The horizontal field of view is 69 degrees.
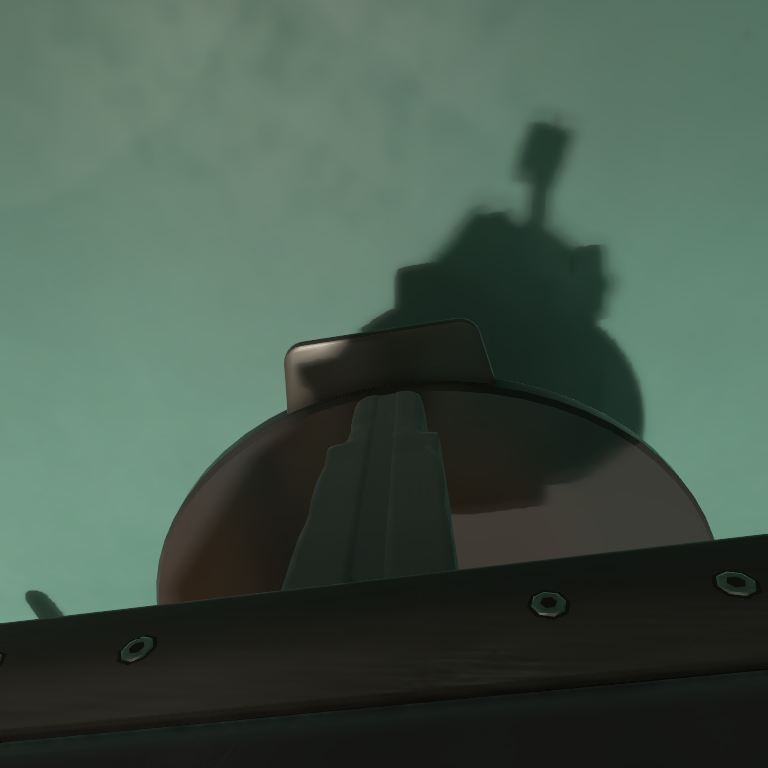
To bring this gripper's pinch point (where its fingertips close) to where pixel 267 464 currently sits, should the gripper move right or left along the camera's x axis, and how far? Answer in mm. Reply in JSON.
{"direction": "left", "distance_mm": 48}

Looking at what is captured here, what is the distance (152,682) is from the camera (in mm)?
63

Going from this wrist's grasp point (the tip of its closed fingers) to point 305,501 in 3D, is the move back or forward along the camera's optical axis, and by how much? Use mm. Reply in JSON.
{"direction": "forward", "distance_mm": 34}

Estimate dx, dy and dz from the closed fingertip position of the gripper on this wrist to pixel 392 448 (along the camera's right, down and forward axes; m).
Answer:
(-0.001, 0.002, -0.045)

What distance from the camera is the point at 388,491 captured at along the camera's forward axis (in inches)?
4.70

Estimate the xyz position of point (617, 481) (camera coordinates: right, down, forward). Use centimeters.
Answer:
(8.9, 3.7, 21.2)

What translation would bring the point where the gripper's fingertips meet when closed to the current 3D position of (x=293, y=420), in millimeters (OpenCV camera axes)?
(-36, -1, 18)

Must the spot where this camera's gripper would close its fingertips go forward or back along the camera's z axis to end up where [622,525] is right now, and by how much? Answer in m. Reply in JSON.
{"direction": "forward", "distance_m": 0.036}

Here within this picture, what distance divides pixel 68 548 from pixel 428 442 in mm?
506

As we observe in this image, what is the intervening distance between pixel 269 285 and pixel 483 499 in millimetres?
236

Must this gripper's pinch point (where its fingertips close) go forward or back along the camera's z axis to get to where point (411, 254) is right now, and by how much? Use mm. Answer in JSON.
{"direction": "forward", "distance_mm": 190}

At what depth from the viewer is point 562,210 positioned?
1.181 feet

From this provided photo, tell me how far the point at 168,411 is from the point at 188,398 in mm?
22

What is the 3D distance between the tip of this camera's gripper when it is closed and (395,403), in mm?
16

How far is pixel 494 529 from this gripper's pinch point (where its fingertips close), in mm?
72

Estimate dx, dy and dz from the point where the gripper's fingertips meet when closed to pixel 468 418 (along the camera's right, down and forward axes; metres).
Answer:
(0.027, -0.002, 0.016)

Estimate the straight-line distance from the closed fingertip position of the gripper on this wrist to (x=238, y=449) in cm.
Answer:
6.5

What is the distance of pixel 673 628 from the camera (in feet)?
0.190

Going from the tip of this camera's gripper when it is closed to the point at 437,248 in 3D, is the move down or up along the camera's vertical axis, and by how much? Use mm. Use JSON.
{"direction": "up", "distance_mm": 105}

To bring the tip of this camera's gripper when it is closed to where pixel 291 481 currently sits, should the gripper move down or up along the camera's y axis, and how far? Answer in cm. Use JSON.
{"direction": "down", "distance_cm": 2.3}
